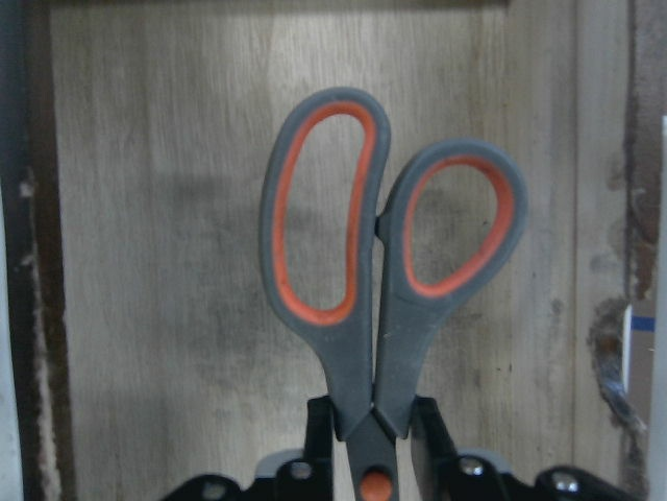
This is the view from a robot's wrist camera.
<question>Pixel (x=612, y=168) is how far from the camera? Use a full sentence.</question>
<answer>Pixel (x=612, y=168) lies at roughly 15.2 centimetres from the camera.</answer>
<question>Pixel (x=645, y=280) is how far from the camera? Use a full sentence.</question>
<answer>Pixel (x=645, y=280) lies at roughly 14.8 centimetres from the camera.</answer>
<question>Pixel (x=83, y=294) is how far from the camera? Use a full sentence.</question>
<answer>Pixel (x=83, y=294) lies at roughly 21.1 centimetres from the camera.</answer>
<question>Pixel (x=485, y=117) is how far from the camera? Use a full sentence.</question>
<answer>Pixel (x=485, y=117) lies at roughly 20.6 centimetres from the camera.</answer>
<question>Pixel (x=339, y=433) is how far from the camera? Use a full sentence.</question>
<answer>Pixel (x=339, y=433) lies at roughly 14.8 centimetres from the camera.</answer>
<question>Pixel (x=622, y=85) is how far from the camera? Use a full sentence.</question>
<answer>Pixel (x=622, y=85) lies at roughly 14.4 centimetres from the camera.</answer>
